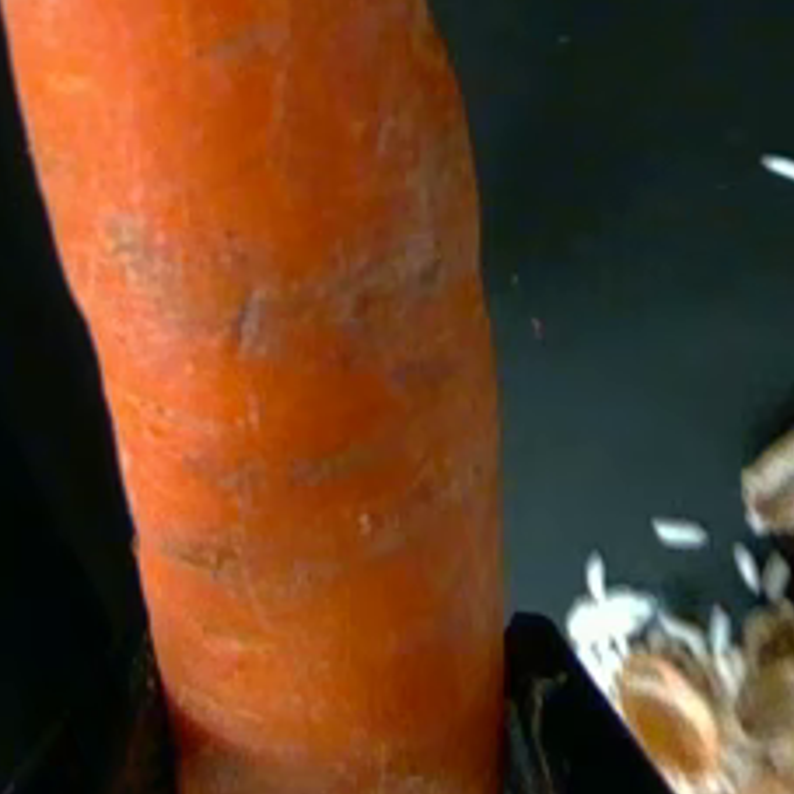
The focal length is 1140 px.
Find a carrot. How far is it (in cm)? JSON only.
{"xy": [236, 89], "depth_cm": 6.4}
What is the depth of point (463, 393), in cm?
7.7
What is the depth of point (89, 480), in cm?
17.7
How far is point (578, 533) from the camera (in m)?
0.169
